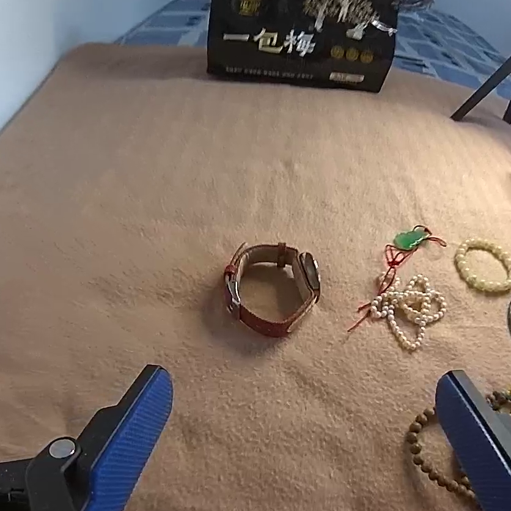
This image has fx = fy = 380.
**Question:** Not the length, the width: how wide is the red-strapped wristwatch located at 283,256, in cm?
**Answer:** 5.6

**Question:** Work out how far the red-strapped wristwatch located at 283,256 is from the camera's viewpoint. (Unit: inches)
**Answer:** 9.6

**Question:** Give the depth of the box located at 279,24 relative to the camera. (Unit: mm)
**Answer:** 380

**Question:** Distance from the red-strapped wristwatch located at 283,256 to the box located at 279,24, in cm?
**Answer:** 31.7

